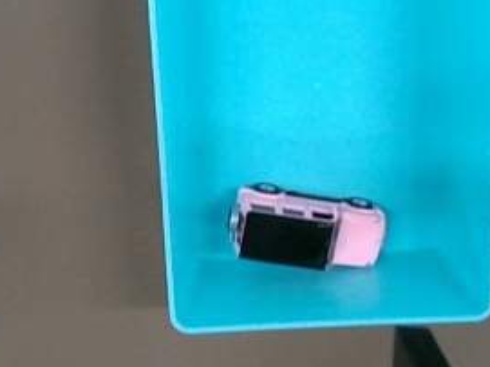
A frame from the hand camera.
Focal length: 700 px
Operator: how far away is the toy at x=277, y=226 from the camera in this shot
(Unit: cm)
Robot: It's about 52.0 centimeters away.
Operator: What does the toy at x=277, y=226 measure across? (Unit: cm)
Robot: I'd say 5.4 centimeters.
